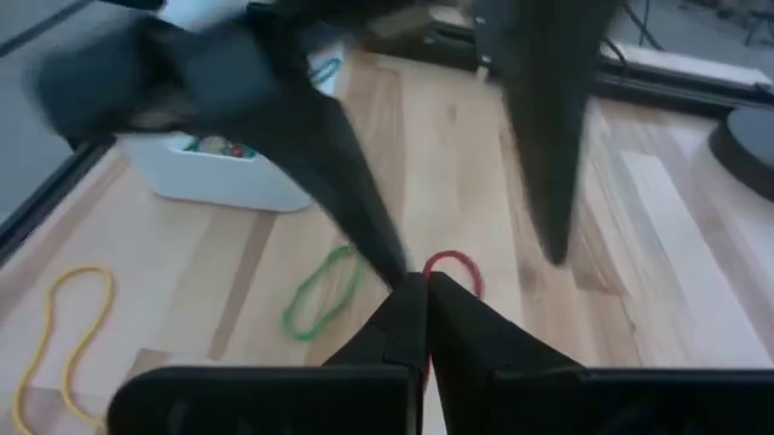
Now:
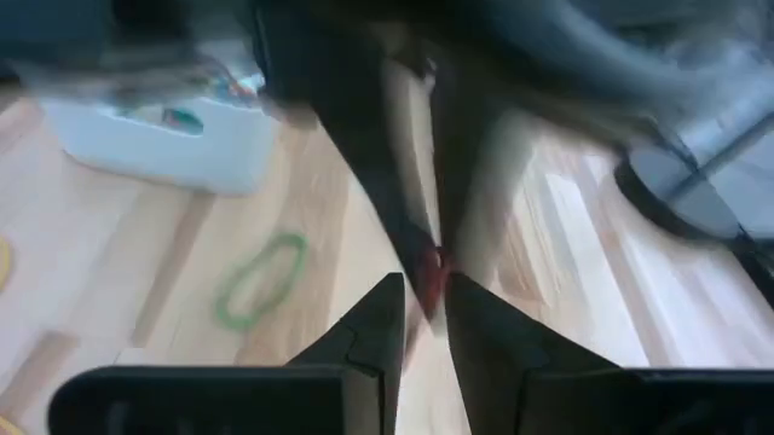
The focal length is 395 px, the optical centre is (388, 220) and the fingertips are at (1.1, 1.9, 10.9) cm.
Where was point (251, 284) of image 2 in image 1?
[314, 295]
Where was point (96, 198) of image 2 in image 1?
[176, 226]
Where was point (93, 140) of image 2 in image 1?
[170, 175]
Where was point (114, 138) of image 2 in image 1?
[183, 172]
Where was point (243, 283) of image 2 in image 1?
[306, 294]
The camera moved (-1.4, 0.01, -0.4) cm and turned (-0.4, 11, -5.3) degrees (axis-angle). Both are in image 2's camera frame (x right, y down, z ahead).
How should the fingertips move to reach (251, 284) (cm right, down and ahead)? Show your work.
Same point in image 1: (314, 295)
Lens distortion: small
Corrected for the turn = (314, 295) rotated by (0.4, -11, 5.3) degrees = (225, 285)
Disparity in x = 225 - 251 = -26 px
Pixels from centre = 225 - 388 = -163 px
Depth = (focal length * move right - pixels from centre * move ahead) / disparity = (395 * (-1.4) - (-163) * (-0.4)) / (-26) = (-553 - 65.2) / (-26) = -618.2 / (-26) = 23.8 cm
Right of the camera = (x - centre x) * depth / focal length = (251 - 388) * 23.8 / 395 = -8.3 cm
Down from the camera = (y - centre y) * depth / focal length = (284 - 220) * 23.8 / 395 = 3.9 cm
Offset = (right, down, depth) - fingertips = (-8.3, 3.9, 23.8) - (1.1, 1.9, 10.9) = (-9.4, 2.0, 12.9) cm
Between the fingers? no
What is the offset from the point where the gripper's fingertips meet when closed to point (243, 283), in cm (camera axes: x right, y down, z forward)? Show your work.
Same point in image 1: (306, 294)
Lens distortion: small
Corrected for the turn = (306, 294) rotated by (0.4, -11, 5.3) degrees = (216, 284)
Disparity in x = 216 - 243 = -27 px
Pixels from centre = 216 - 388 = -172 px
Depth = (focal length * move right - pixels from centre * move ahead) / disparity = (395 * (-1.4) - (-172) * (-0.4)) / (-27) = (-553 - 68.8) / (-27) = -621.8 / (-27) = 23.0 cm
Right of the camera = (x - centre x) * depth / focal length = (243 - 388) * 23.0 / 395 = -8.4 cm
Down from the camera = (y - centre y) * depth / focal length = (283 - 220) * 23.0 / 395 = 3.7 cm
Offset = (right, down, depth) - fingertips = (-8.4, 3.7, 23.0) - (1.1, 1.9, 10.9) = (-9.5, 1.8, 12.1) cm
Between the fingers? no
